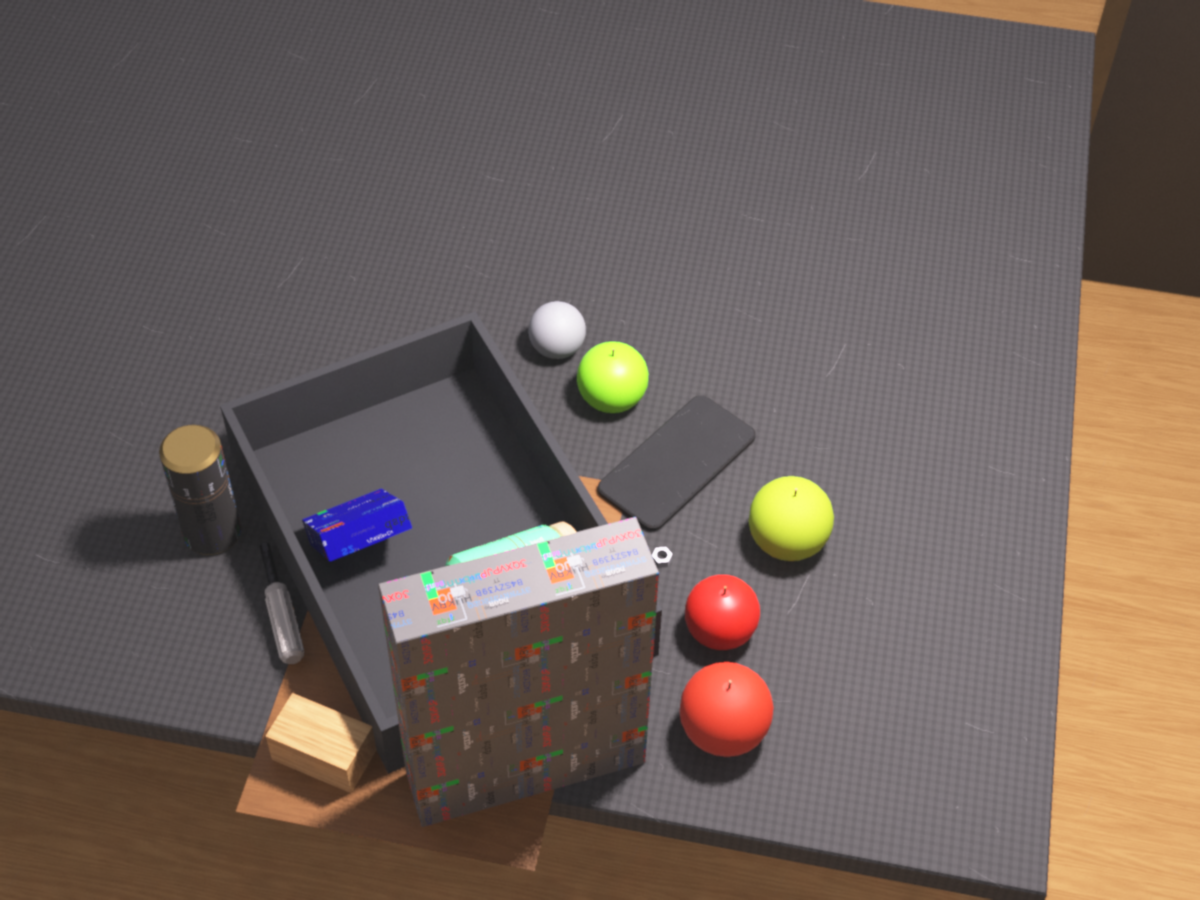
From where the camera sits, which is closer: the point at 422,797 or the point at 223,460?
the point at 422,797

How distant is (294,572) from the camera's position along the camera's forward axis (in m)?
1.64

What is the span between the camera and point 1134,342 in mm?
2660

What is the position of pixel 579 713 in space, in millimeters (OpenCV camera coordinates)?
(-16, 209, 1457)

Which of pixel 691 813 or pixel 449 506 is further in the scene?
pixel 449 506

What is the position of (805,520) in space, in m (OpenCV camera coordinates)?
(0.184, 0.063, 1.640)

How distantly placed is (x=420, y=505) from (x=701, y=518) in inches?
10.38

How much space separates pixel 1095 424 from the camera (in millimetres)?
2567

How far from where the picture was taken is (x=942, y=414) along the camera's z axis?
1.80m

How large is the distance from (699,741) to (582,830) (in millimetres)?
688

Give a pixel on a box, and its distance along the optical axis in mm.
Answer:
(356,524), 1621 mm

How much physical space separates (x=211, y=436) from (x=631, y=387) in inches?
15.83

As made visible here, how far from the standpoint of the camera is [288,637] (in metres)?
1.61

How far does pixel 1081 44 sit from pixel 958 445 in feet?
2.06

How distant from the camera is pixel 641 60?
2108 mm

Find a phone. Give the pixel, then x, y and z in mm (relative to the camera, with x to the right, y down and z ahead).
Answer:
(676, 462), at (73, 12, 1748)

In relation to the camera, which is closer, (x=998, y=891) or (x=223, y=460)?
(x=998, y=891)

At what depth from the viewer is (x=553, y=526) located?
161.3 centimetres

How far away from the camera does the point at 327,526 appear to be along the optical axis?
1628mm
